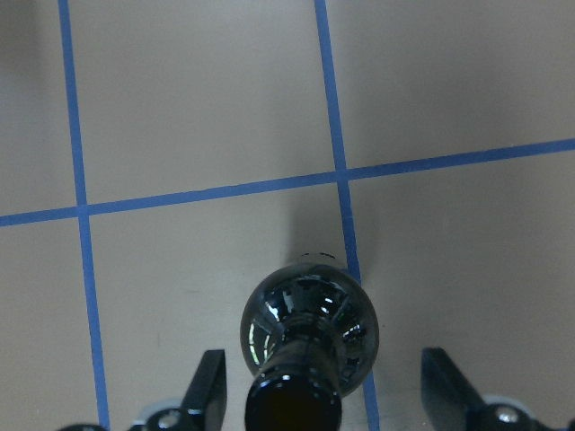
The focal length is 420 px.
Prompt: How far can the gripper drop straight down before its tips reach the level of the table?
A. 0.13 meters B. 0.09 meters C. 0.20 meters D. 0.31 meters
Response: C

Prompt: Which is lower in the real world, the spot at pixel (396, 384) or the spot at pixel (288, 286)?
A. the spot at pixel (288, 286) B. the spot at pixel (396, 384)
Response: B

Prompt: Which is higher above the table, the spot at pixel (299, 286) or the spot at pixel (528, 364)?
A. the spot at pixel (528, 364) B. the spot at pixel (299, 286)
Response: B

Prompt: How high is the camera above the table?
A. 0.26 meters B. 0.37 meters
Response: B

